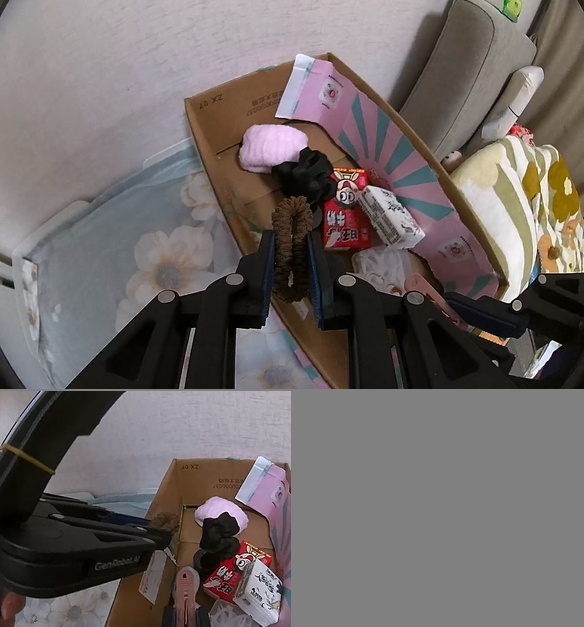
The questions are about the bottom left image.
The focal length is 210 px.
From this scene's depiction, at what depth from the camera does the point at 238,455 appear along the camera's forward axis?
28.2cm

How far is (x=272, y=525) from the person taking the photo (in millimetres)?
262

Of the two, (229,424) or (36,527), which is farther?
(229,424)

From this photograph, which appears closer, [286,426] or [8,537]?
[8,537]

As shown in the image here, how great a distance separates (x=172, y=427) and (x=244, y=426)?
104 mm

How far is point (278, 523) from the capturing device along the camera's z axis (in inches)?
9.59

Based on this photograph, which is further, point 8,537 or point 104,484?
point 104,484

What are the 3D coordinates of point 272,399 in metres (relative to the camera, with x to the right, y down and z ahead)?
(0.147, -0.152, 0.212)

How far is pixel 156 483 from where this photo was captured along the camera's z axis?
0.388 m

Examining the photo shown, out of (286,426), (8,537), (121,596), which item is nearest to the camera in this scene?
(8,537)

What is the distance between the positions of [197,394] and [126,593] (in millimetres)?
257

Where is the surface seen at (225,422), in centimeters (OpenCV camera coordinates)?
(10.1, -12.4, 26.0)

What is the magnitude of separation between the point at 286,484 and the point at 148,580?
21.0 centimetres

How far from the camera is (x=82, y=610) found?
0.269 m

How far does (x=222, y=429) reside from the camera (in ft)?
0.884

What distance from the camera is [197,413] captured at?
272 millimetres

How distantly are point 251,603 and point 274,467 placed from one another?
0.191 m

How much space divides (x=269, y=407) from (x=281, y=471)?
90mm

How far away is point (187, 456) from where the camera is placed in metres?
0.325

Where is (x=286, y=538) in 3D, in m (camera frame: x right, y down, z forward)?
(0.163, 0.028, 0.208)

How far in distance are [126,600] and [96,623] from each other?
0.404 ft

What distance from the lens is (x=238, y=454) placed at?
0.923ft

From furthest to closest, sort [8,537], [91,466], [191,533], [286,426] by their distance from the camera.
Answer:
[91,466], [191,533], [286,426], [8,537]
